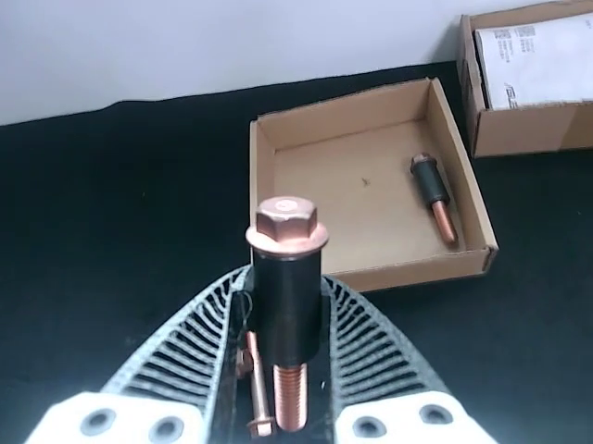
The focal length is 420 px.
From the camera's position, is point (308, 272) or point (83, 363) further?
point (83, 363)

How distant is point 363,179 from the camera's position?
1.157ft

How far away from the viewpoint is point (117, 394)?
0.269 feet

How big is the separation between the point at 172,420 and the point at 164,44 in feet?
1.361

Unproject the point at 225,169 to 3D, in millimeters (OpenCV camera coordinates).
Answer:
(-64, -44, 402)

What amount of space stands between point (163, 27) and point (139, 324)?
274 mm

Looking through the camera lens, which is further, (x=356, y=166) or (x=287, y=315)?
(x=356, y=166)

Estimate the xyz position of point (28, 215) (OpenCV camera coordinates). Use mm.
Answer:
(-276, 0, 442)

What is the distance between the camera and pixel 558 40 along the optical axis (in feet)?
1.088

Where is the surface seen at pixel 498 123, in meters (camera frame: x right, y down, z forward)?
(0.147, -0.066, 0.302)

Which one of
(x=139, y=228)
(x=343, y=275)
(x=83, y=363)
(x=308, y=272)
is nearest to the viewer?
(x=308, y=272)

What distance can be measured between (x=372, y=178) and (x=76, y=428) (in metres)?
0.306

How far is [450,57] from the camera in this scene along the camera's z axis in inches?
15.65

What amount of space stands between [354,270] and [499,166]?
0.501 feet

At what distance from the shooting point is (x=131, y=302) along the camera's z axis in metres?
0.351

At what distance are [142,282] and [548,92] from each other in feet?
1.154

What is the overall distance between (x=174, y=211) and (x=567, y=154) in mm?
329

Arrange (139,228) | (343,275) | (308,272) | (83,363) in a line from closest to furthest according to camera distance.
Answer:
(308,272) → (343,275) → (83,363) → (139,228)

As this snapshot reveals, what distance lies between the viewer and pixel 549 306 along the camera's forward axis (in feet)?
0.886

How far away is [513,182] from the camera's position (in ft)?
1.052

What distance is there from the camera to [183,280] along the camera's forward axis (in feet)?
1.151

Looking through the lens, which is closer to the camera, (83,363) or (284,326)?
(284,326)

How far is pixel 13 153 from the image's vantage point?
514 mm
